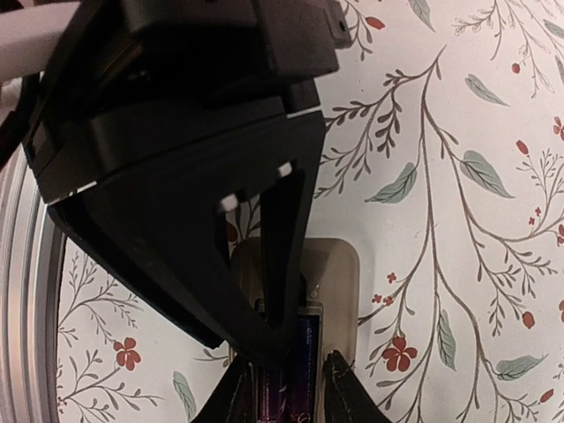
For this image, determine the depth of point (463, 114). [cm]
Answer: 12.1 cm.
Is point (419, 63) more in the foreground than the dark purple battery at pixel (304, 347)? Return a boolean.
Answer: False
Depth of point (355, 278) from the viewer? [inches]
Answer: 4.2 in.
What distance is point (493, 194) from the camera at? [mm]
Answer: 114 mm.
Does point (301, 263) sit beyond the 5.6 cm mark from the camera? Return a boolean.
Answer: True
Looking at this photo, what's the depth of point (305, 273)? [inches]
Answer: 4.0 in.
